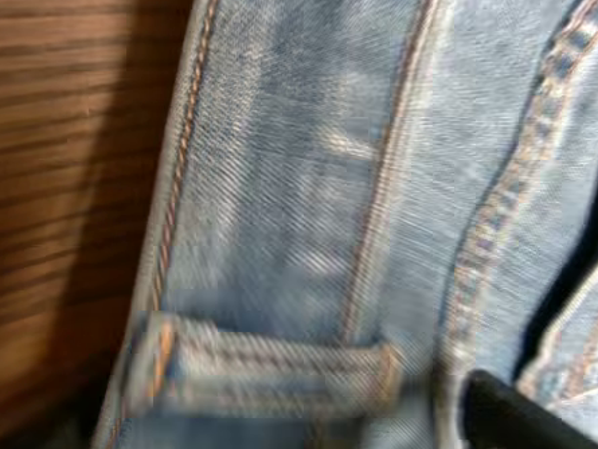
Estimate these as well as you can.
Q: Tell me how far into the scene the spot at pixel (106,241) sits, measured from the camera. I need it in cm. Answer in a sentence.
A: Measured from the camera, the spot at pixel (106,241) is 9.4 cm away.
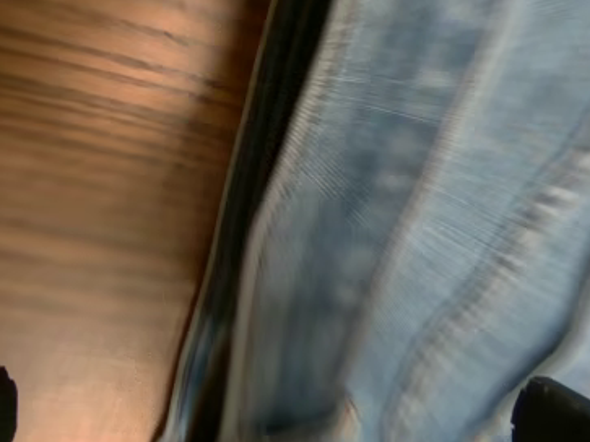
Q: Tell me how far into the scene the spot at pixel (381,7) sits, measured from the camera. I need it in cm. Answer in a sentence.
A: Measured from the camera, the spot at pixel (381,7) is 14.9 cm away.
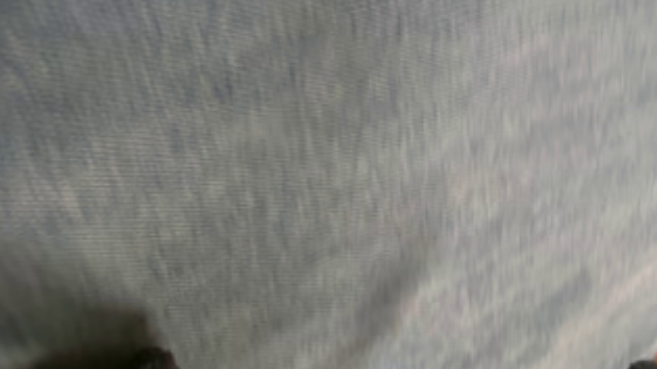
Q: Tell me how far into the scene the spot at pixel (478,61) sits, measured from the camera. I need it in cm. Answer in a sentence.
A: Measured from the camera, the spot at pixel (478,61) is 11.7 cm away.
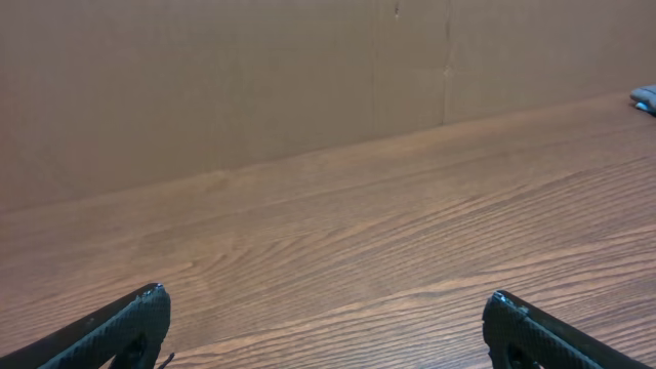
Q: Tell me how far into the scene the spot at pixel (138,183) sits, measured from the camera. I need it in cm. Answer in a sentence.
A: Measured from the camera, the spot at pixel (138,183) is 58.2 cm away.
